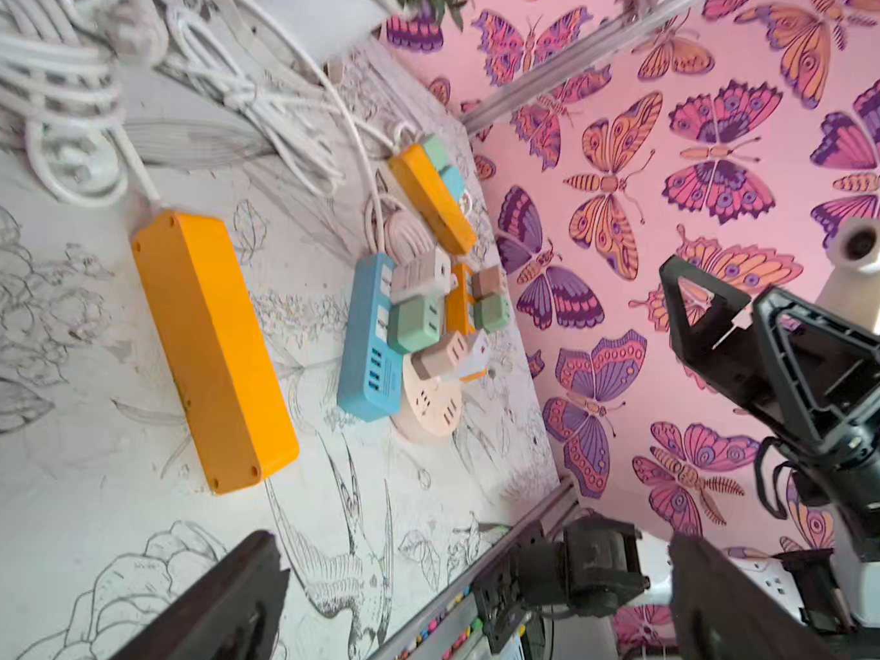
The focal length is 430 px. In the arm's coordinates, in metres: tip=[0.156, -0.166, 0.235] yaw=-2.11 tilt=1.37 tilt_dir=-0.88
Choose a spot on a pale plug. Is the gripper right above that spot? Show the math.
Pale plug: at (421, 275)
Spot straight below the gripper: (25, 631)
Offset right in the image ≈ 0.137 m
Offset up in the image ≈ 0.278 m
Image right, in the arm's axes = (cos(yaw), sin(yaw)) = (cos(-2.11), sin(-2.11)) = (-0.513, -0.858)
Image up, in the arm's axes = (-sin(yaw), cos(yaw)) = (0.858, -0.513)
Move = offset right × image right + offset up × image up = 0.137 × (-0.513, -0.858) + 0.278 × (0.858, -0.513) = (0.168, -0.260) m
Goal = tip + move = (0.156, -0.166) + (0.168, -0.260) = (0.324, -0.426) m
Distance to move = √(0.168² + (-0.260)²) = 0.310 m
Lined up (within 0.02 m)? 0.310 ≥ 0.02, so no
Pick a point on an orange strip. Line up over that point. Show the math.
Orange strip: at (212, 346)
Spot straight below the gripper: (25, 631)
Offset right in the image ≈ 0.003 m
Offset up in the image ≈ 0.125 m
Image right, in the arm's axes = (cos(yaw), sin(yaw)) = (cos(-2.11), sin(-2.11)) = (-0.513, -0.858)
Image up, in the arm's axes = (-sin(yaw), cos(yaw)) = (0.858, -0.513)
Move = offset right × image right + offset up × image up = 0.003 × (-0.513, -0.858) + 0.125 × (0.858, -0.513) = (0.106, -0.067) m
Goal = tip + move = (0.156, -0.166) + (0.106, -0.067) = (0.262, -0.233) m
Distance to move = √(0.106² + (-0.067)²) = 0.125 m
Lined up to begin with (within 0.02 m)? 0.125 ≥ 0.02, so no
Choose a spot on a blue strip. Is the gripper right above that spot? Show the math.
Blue strip: at (366, 362)
Spot straight below the gripper: (25, 631)
Offset right in the image ≈ 0.126 m
Offset up in the image ≈ 0.189 m
Image right, in the arm's axes = (cos(yaw), sin(yaw)) = (cos(-2.11), sin(-2.11)) = (-0.513, -0.858)
Image up, in the arm's axes = (-sin(yaw), cos(yaw)) = (0.858, -0.513)
Move = offset right × image right + offset up × image up = 0.126 × (-0.513, -0.858) + 0.189 × (0.858, -0.513) = (0.098, -0.205) m
Goal = tip + move = (0.156, -0.166) + (0.098, -0.205) = (0.254, -0.371) m
Distance to move = √(0.098² + (-0.205)²) = 0.227 m
Lined up (within 0.02 m)? 0.227 ≥ 0.02, so no
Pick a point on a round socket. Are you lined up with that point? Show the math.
Round socket: at (434, 404)
Spot straight below the gripper: (25, 631)
Offset right in the image ≈ 0.224 m
Offset up in the image ≈ 0.198 m
Image right, in the arm's axes = (cos(yaw), sin(yaw)) = (cos(-2.11), sin(-2.11)) = (-0.513, -0.858)
Image up, in the arm's axes = (-sin(yaw), cos(yaw)) = (0.858, -0.513)
Move = offset right × image right + offset up × image up = 0.224 × (-0.513, -0.858) + 0.198 × (0.858, -0.513) = (0.055, -0.294) m
Goal = tip + move = (0.156, -0.166) + (0.055, -0.294) = (0.211, -0.460) m
Distance to move = √(0.055² + (-0.294)²) = 0.299 m
Lined up (within 0.02 m)? 0.299 ≥ 0.02, so no
